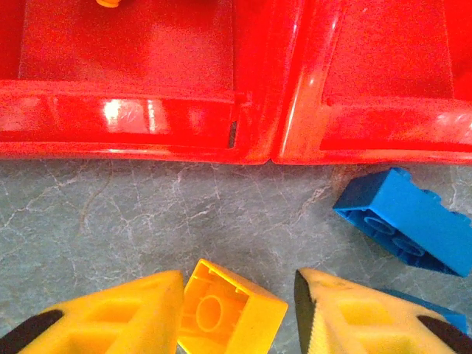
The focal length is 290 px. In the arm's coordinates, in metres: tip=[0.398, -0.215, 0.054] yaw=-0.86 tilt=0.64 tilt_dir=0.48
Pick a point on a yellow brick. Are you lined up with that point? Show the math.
Yellow brick: at (228, 310)
Spot straight below the gripper: (227, 274)
Error right in the image ≈ 0.000 m
Error up in the image ≈ -0.013 m
Image right, in the arm's axes = (cos(yaw), sin(yaw)) = (cos(-0.86), sin(-0.86)) = (0.652, -0.758)
Image up, in the arm's axes = (-sin(yaw), cos(yaw)) = (0.758, 0.652)
Move = error right · image right + error up · image up = 0.000 · (0.652, -0.758) + (-0.013) · (0.758, 0.652) = (-0.010, -0.008) m
Target = tip + move = (0.398, -0.215) + (-0.010, -0.008) = (0.388, -0.223) m
Length of the move = √((-0.010)² + (-0.008)²) = 0.013 m
Lined up (within 0.02 m)? 0.013 < 0.02, so yes
